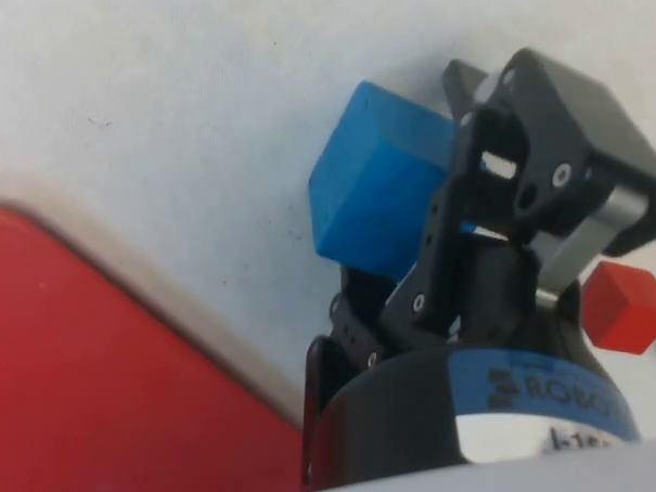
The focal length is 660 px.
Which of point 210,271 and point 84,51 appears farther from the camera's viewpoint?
point 210,271

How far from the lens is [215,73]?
237 mm

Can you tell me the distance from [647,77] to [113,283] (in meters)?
0.235

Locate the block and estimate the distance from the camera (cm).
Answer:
(375, 185), 21.3 cm

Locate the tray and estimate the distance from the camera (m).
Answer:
[84,371], 0.325 m

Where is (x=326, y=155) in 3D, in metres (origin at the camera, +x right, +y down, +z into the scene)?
(0.000, -0.035, 0.252)

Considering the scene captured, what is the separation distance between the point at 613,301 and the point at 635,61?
0.107 metres

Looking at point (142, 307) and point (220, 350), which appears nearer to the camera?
point (142, 307)

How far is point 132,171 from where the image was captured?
25.9cm

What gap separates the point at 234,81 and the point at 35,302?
14.0 centimetres

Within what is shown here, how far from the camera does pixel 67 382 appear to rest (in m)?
0.329

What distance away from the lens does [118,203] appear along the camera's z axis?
268mm

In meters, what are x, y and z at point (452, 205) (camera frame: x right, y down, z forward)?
(0.032, -0.011, 0.171)

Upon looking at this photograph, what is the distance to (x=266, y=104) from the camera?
24.7 centimetres

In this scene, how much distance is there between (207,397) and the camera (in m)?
0.345

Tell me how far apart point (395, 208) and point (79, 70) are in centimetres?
12.1

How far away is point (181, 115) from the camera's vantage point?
246 millimetres

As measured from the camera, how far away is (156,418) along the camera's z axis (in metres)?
0.352

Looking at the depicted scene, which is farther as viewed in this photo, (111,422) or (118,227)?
(111,422)
